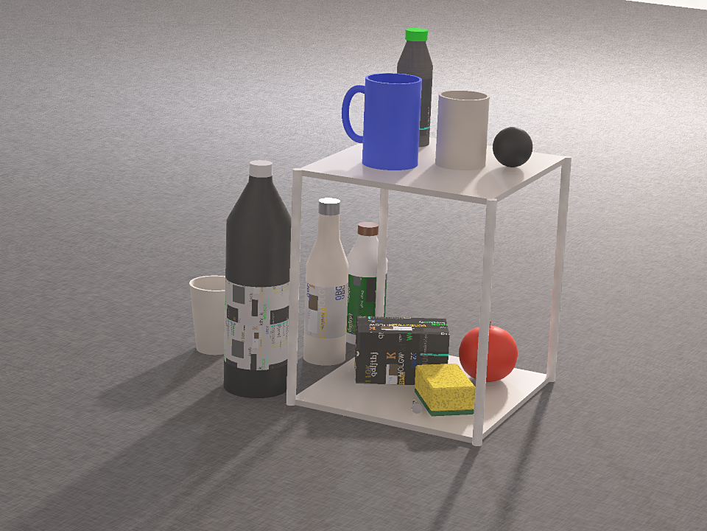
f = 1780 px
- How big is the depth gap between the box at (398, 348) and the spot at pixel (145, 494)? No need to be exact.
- About 0.3 m
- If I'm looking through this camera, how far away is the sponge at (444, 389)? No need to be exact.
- About 2.3 m
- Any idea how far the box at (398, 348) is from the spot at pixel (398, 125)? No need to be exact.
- About 0.3 m
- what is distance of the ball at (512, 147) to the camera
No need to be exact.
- About 2.3 m
